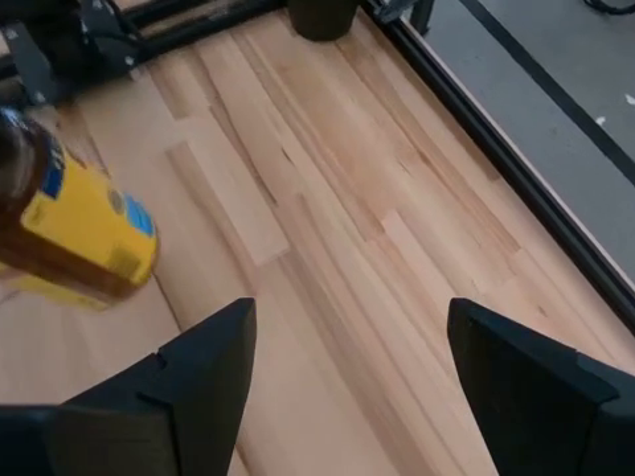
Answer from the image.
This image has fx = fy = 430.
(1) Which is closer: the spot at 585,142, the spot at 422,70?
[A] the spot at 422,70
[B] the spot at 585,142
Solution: A
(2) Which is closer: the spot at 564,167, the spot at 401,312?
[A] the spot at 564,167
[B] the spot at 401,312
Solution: B
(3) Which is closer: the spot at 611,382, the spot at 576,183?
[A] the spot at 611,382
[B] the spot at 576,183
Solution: A
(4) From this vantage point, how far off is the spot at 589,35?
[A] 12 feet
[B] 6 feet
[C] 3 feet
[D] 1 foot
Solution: B
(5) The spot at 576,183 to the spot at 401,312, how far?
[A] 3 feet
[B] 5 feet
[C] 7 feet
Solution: B
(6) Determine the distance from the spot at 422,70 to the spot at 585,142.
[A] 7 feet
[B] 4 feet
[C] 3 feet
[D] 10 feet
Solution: B
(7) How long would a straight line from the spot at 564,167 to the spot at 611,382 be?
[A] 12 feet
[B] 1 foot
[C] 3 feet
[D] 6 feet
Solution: D
